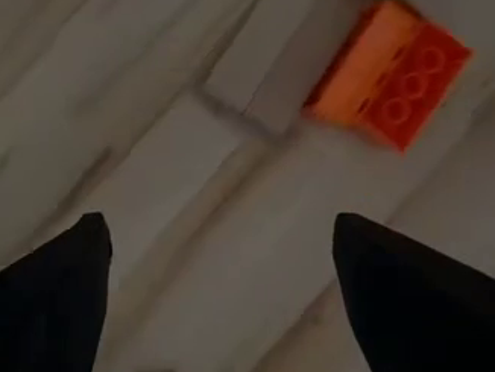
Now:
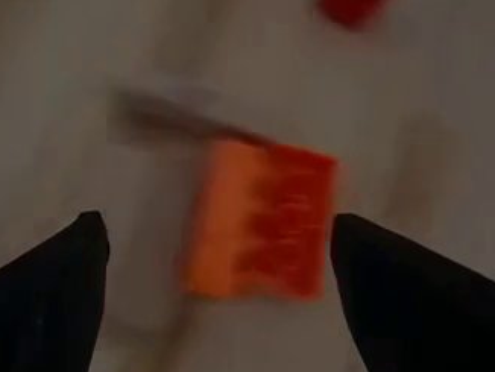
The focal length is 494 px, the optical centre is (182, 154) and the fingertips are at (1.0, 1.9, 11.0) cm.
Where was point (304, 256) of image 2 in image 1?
[408, 118]
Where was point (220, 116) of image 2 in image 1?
out of view
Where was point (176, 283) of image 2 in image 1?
[304, 104]
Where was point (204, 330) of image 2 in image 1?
[305, 146]
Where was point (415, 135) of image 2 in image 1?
out of view
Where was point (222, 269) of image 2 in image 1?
[342, 103]
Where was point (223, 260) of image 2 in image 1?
[349, 99]
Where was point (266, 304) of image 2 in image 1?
[362, 144]
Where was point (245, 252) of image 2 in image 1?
[365, 98]
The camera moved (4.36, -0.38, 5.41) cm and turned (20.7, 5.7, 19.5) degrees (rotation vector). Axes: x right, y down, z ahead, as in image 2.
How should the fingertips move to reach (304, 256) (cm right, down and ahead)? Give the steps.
Same point in image 1: (408, 118)
Lens distortion: small
Corrected for the turn = (408, 118) rotated by (-20.7, -5.7, -19.5) degrees = (360, 230)
Disparity in x = 360 - 304 = 56 px
Pixels from centre = 360 - 182 = 178 px
Depth = (focal length × move right - pixels from centre × move ahead) / disparity = (494 × 4.36 - 178 × 5.41) / 56 = (2153.84 - 962.98) / 56 = 1190.86 / 56 = 21.3 cm
Right of the camera = (x - centre x) × depth / focal length = (304 - 182) × 21.3 / 494 = 5.3 cm
Down from the camera = (y - centre y) × depth / focal length = (256 - 154) × 21.3 / 494 = 4.4 cm
Offset = (right, down, depth) - fingertips = (5.3, 4.4, 21.3) - (1.0, 1.9, 11.0) = (4.3, 2.5, 10.3) cm
Between the fingers? no
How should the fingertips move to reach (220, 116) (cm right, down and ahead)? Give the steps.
Same point in image 1: out of view, so can't triangulate
Depth by eye ≈ 22.0 cm
Right of the camera = (x - centre x) × depth / focal length = (220 - 182) × 22.0 / 494 = 1.7 cm
Down from the camera = (y - centre y) × depth / focal length = (116 - 154) × 22.0 / 494 = -1.7 cm
Offset = (right, down, depth) - fingertips = (1.7, -1.7, 22.0) - (1.0, 1.9, 11.0) = (0.7, -3.6, 11.0) cm
Between the fingers? no
